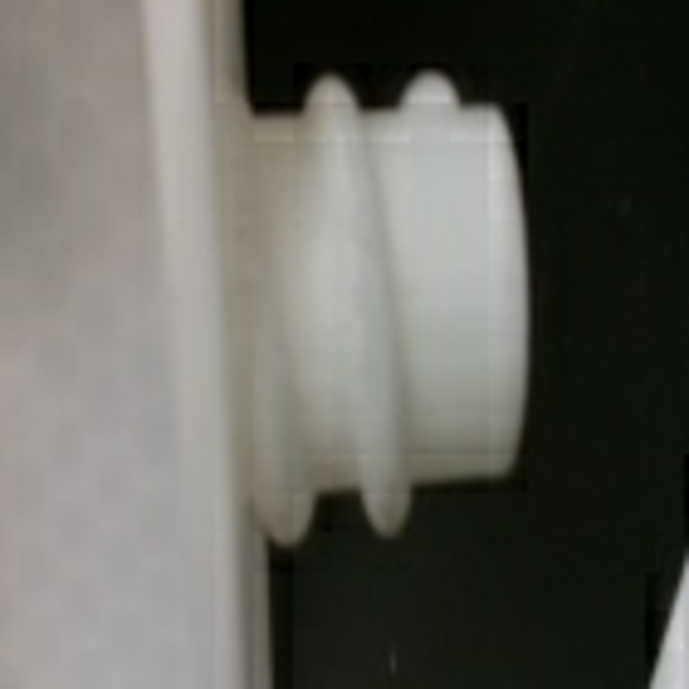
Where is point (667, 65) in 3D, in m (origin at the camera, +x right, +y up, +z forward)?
(0.044, 0.021, 0.103)

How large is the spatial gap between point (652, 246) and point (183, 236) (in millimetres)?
76

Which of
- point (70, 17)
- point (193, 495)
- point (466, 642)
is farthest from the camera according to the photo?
point (466, 642)

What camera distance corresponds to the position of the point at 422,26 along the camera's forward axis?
0.10 meters

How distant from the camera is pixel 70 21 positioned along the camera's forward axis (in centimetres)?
9.6

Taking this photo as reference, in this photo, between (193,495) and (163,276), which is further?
(163,276)

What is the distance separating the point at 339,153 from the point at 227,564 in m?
0.02

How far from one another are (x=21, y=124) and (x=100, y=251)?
0.01 meters

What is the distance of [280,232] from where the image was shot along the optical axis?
6.7cm

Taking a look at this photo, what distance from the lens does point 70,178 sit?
10.0 centimetres

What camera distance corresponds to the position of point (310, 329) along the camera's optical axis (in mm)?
66

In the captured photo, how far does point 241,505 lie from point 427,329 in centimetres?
1.9

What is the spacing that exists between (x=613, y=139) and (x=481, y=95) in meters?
0.02

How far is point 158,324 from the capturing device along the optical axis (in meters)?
0.10

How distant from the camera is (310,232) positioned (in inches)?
2.63

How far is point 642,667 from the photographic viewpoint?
0.406ft

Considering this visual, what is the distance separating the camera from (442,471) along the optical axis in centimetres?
7.2

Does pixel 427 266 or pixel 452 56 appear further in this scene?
pixel 452 56

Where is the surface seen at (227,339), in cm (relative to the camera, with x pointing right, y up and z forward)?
(-0.9, 0.0, 6.2)

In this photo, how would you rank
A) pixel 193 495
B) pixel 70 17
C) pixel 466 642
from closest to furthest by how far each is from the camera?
pixel 193 495 < pixel 70 17 < pixel 466 642

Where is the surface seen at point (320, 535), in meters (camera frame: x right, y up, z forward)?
(-0.004, -0.016, 0.115)

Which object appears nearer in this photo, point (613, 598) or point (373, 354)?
point (373, 354)

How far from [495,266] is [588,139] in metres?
0.04
